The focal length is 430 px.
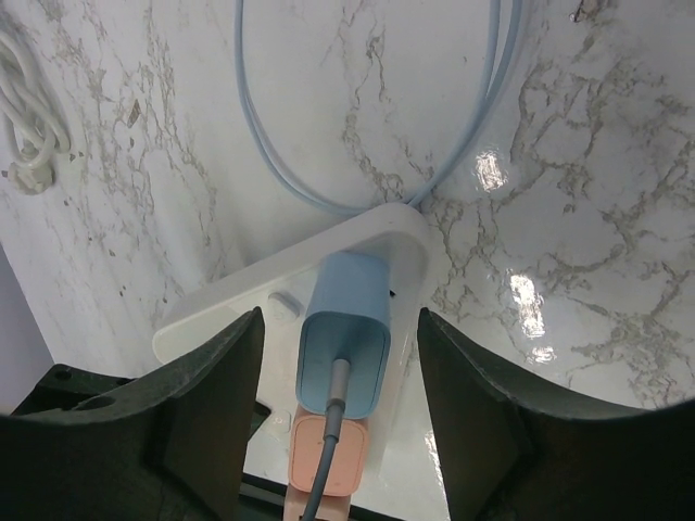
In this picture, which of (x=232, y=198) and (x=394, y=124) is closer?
(x=394, y=124)

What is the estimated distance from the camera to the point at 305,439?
0.502 ft

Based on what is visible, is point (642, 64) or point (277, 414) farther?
point (277, 414)

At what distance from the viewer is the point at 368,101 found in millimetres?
183

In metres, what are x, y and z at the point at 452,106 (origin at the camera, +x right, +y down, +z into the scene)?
(0.041, -0.059, 0.163)

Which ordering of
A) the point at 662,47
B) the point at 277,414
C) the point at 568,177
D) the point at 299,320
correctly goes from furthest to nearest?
the point at 277,414 > the point at 299,320 > the point at 568,177 > the point at 662,47

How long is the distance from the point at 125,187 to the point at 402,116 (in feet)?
0.83

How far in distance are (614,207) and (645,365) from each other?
58 mm

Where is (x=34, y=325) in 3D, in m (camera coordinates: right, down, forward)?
(-0.493, 0.101, 0.665)

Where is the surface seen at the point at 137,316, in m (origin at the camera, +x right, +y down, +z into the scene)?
(-0.197, 0.052, 0.399)

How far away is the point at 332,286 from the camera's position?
13.8 cm

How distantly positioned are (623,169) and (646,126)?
1.4 cm

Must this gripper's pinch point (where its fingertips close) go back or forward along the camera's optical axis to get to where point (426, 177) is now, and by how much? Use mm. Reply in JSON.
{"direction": "forward", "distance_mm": 30}

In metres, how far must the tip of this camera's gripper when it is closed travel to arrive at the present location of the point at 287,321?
0.03

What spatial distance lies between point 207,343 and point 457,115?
0.400 ft

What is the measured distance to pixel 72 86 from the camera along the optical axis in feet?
1.11

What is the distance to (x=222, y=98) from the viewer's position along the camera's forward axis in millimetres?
237

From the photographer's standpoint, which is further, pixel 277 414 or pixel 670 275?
pixel 277 414

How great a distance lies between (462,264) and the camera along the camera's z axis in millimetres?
181

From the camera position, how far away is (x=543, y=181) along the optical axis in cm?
15.2

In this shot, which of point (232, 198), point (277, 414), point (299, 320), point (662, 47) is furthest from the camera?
point (232, 198)

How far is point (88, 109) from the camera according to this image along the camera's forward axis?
333 millimetres

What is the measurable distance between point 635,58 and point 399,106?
8.2 centimetres

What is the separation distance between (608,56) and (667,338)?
0.310ft

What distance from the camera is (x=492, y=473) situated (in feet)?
0.24

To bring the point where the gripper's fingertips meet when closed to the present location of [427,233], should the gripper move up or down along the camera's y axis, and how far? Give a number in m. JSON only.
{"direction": "up", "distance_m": 0.032}

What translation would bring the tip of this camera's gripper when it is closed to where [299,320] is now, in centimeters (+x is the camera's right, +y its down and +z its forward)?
(-1.7, 0.3, 2.4)
